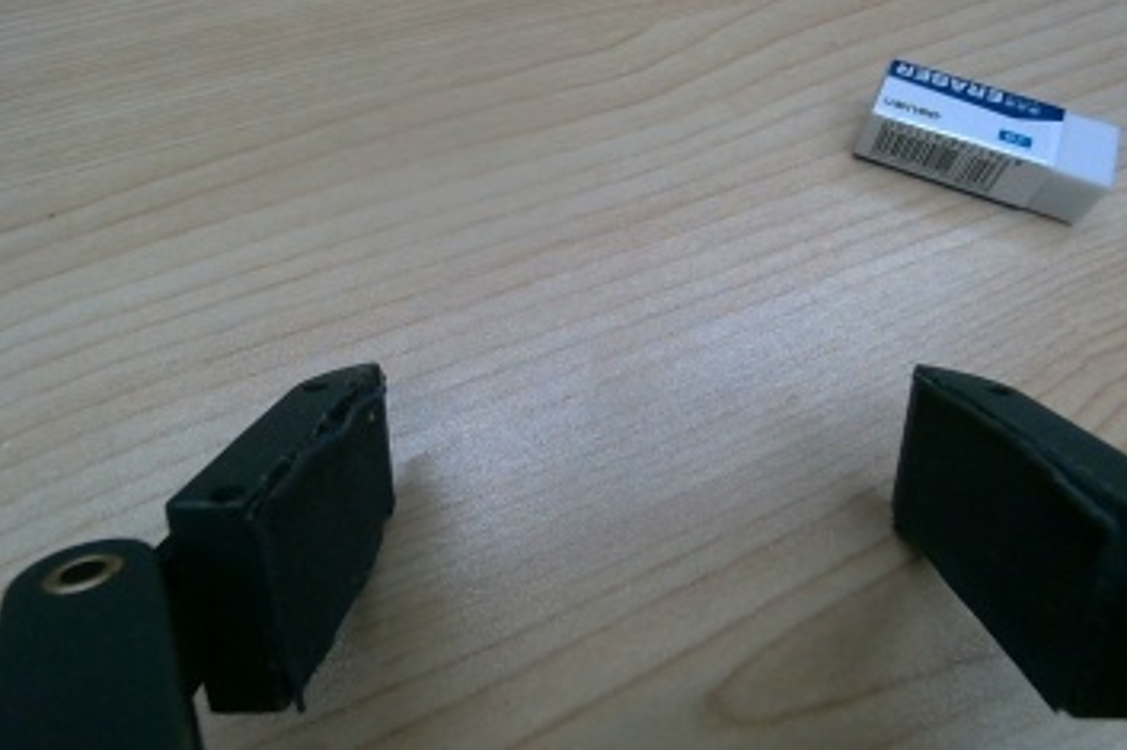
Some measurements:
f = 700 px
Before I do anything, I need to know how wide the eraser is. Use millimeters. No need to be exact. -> around 20 millimeters
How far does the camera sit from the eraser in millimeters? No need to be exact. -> around 125 millimeters
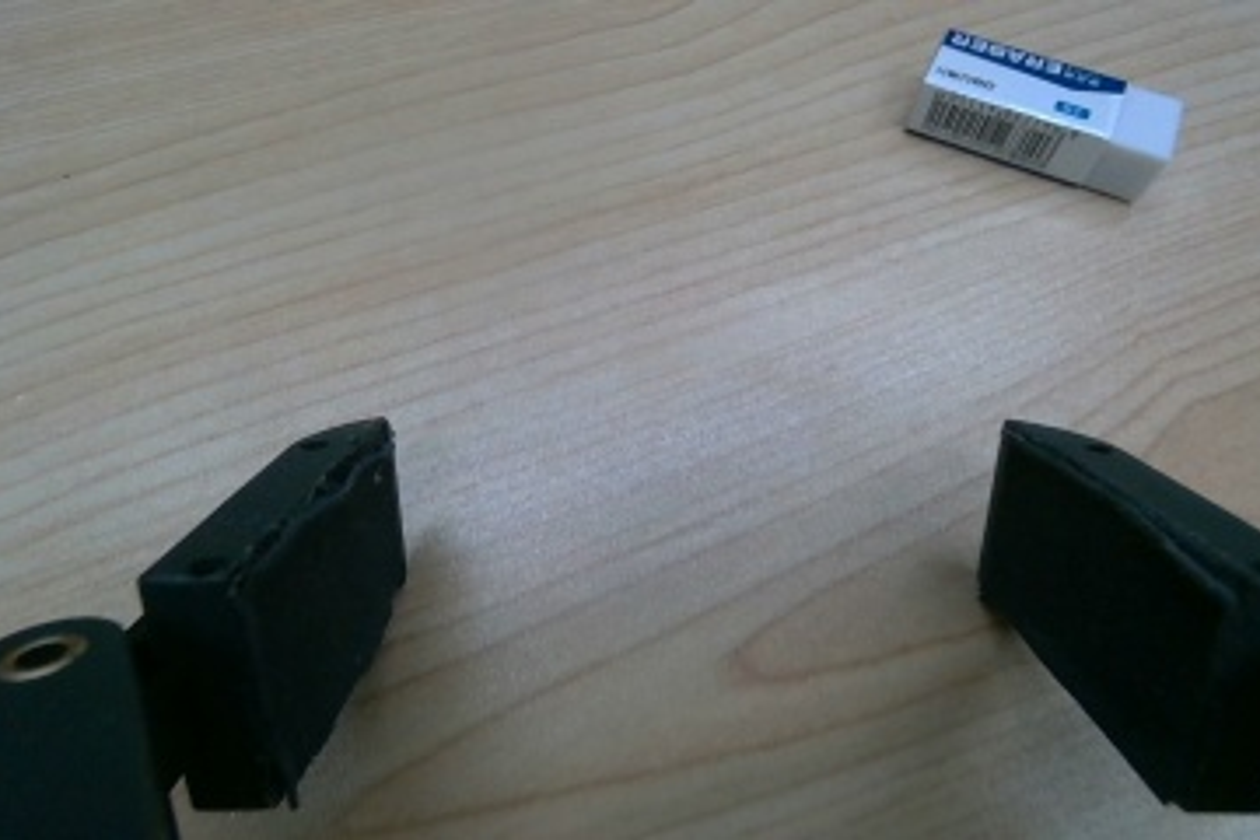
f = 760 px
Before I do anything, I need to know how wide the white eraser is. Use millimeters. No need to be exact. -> around 20 millimeters
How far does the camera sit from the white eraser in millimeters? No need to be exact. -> around 130 millimeters
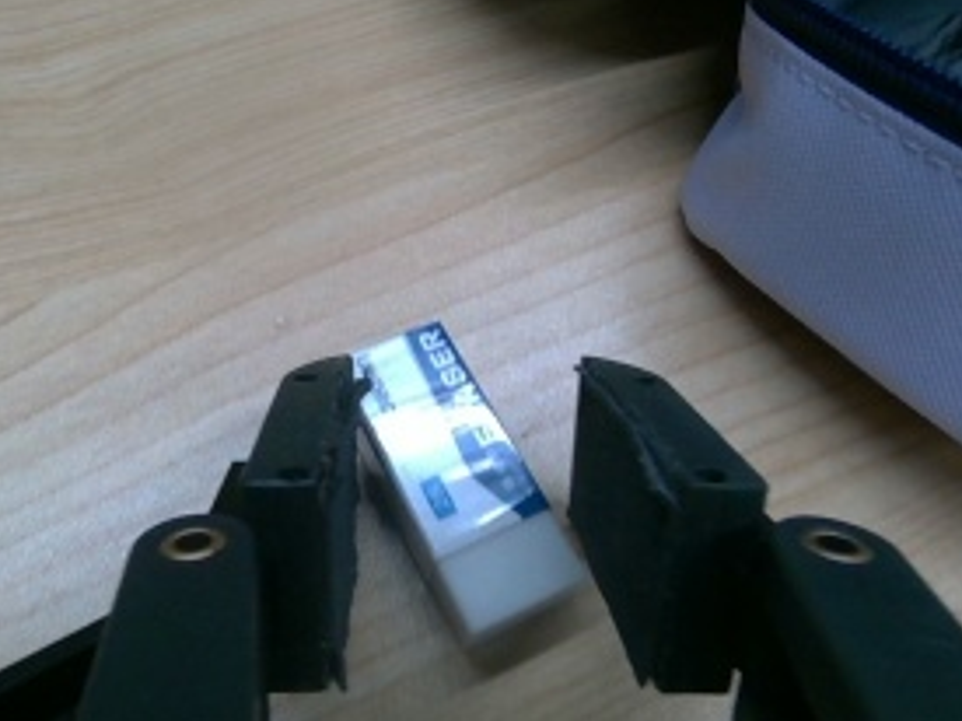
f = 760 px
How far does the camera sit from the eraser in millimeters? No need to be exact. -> around 101 millimeters
